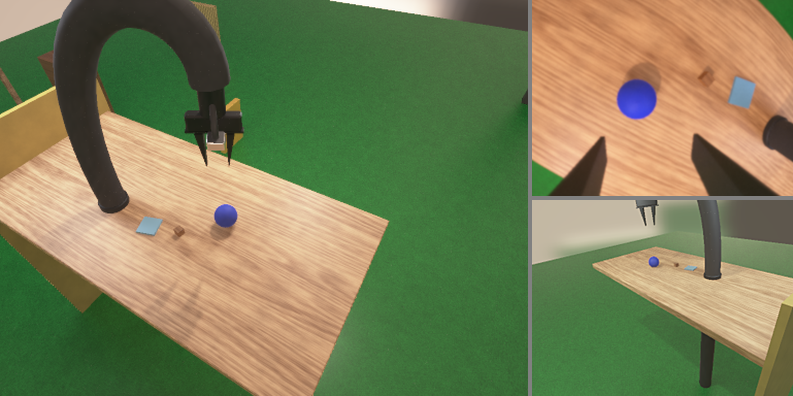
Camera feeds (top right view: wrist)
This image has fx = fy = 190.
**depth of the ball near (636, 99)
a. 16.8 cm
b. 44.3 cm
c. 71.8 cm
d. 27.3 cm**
d

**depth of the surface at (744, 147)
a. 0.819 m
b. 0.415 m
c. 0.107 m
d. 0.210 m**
b

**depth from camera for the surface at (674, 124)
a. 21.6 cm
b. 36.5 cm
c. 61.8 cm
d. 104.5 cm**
b

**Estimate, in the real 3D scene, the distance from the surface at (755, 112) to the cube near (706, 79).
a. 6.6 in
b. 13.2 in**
a

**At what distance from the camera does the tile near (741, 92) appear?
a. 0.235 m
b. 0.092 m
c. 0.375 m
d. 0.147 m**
c

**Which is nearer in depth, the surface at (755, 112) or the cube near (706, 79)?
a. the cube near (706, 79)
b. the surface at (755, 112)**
a

